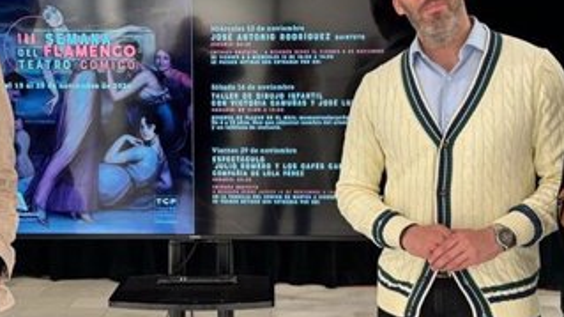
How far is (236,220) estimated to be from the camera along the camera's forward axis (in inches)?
96.9

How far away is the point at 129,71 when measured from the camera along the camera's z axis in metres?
2.39

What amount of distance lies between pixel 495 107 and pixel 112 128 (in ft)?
3.64

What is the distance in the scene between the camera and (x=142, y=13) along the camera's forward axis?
238 centimetres

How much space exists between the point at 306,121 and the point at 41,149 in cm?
78

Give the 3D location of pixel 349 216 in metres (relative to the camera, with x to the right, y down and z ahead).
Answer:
(0.16, 0.14, 2.00)

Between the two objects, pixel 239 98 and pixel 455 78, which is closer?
pixel 455 78

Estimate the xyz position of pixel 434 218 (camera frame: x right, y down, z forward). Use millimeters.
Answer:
(345, 138, 1908)

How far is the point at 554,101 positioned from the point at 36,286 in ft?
14.8

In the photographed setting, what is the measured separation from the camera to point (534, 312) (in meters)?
1.89

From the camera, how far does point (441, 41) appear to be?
191 centimetres

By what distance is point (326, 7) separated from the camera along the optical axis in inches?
95.5

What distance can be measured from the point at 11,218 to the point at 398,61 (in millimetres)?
1009

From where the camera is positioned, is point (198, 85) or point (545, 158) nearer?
point (545, 158)

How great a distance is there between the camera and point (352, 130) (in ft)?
6.77

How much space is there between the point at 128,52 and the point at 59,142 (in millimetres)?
333

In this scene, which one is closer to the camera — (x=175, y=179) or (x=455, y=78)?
(x=455, y=78)

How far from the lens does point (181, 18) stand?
239 cm

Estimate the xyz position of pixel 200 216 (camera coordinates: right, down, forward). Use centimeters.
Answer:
(-24, 17, 245)

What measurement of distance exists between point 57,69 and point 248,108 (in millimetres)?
564

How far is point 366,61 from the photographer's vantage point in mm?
2429
